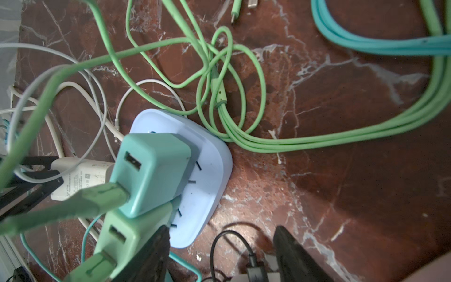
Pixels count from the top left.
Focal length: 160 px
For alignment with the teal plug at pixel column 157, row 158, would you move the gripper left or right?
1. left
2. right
1

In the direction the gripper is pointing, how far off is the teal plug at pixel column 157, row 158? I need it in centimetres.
0.8 centimetres.

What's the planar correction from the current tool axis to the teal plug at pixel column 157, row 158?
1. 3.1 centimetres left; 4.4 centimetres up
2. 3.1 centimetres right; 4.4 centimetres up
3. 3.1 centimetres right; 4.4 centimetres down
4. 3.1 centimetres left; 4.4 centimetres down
1

